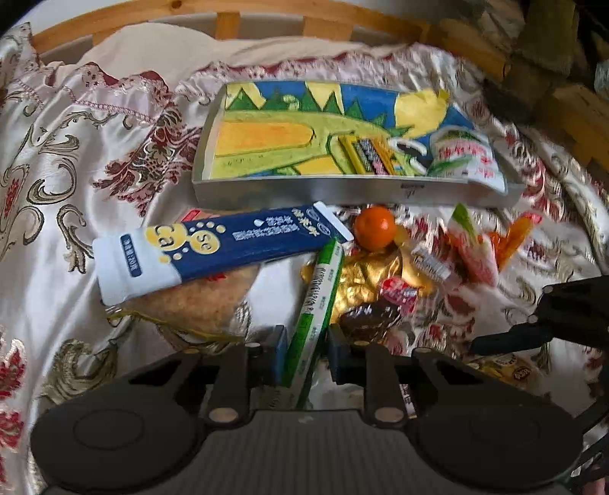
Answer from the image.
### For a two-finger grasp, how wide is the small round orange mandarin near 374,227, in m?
It measures about 0.035 meters.

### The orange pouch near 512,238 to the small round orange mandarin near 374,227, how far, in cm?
Approximately 15.0 centimeters.

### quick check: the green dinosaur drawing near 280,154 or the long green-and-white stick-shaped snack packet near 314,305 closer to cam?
The long green-and-white stick-shaped snack packet is closer to the camera.

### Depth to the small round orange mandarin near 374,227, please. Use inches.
The small round orange mandarin near 374,227 sits about 8.2 inches away.

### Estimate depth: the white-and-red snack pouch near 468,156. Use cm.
Estimated at 25.0 centimeters.

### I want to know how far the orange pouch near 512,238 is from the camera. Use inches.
8.7 inches from the camera.

